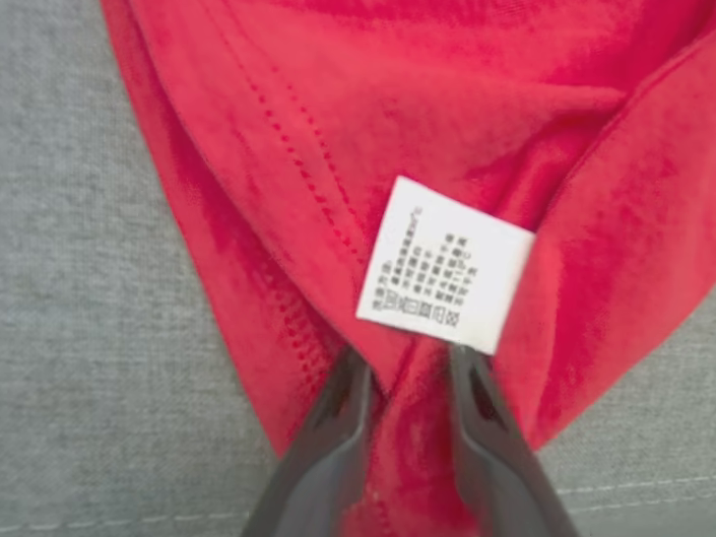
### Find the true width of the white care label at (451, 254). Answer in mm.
30mm

